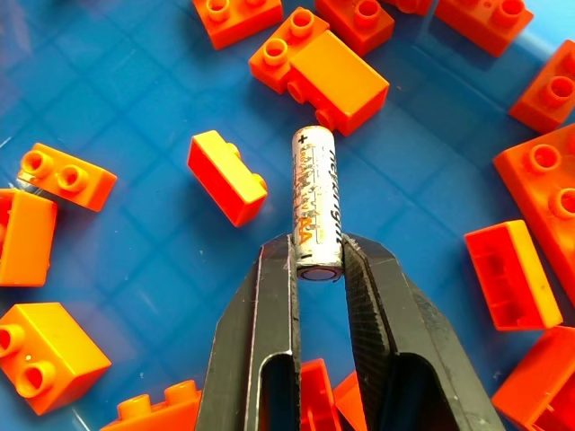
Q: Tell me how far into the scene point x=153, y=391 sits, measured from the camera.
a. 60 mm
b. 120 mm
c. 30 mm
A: b
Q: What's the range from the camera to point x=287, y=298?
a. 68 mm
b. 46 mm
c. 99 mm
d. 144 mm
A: a
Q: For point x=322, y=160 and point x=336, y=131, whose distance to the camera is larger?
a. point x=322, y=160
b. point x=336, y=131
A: b
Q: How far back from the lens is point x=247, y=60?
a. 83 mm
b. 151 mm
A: b
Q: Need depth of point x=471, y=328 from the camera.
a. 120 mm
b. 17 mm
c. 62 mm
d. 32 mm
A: a
